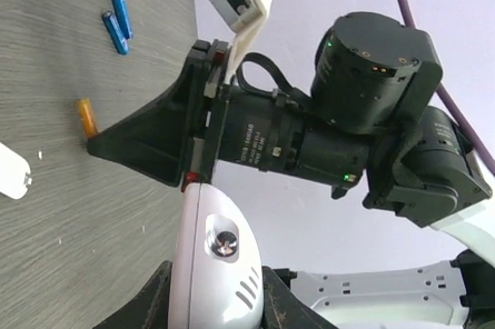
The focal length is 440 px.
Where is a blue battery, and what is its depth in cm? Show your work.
Position in the image: (108, 17)
Edges: (105, 11), (126, 54)
Size in the image = sqrt((126 - 105)^2 + (54 - 11)^2) = 48 px
True size: about 4.3 cm
Distance = focal length * true size / size in the image = 440 * 4.3 / 48 = 39.4 cm
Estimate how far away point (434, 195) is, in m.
0.305
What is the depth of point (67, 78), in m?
0.329
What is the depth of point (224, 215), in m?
0.107
